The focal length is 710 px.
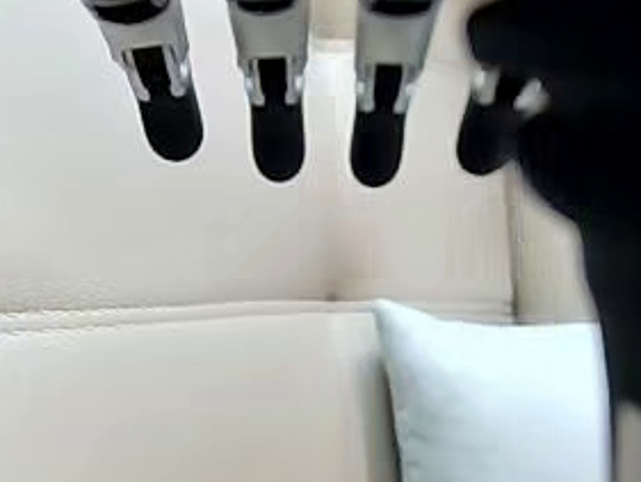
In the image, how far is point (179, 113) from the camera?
16.8cm

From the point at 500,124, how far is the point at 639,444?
0.08m

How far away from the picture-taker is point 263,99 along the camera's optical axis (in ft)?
0.61

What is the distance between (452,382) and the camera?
1.584ft

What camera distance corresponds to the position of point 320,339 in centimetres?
44.0

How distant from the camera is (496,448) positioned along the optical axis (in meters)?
0.47

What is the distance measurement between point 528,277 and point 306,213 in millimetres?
304

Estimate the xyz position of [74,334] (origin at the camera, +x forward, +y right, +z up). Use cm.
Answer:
(33.2, -11.0, -4.3)

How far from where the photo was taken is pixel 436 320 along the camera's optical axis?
510mm

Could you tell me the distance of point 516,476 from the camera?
458 mm

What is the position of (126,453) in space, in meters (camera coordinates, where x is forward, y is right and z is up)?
(0.341, -0.091, -0.100)

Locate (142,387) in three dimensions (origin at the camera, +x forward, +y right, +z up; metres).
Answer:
(0.349, -0.085, -0.071)

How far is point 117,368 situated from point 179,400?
3.7cm

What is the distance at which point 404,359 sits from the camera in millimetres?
488

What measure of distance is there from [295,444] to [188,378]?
3.43 inches

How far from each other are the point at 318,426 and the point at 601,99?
0.40m

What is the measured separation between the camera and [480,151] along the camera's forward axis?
0.16 meters
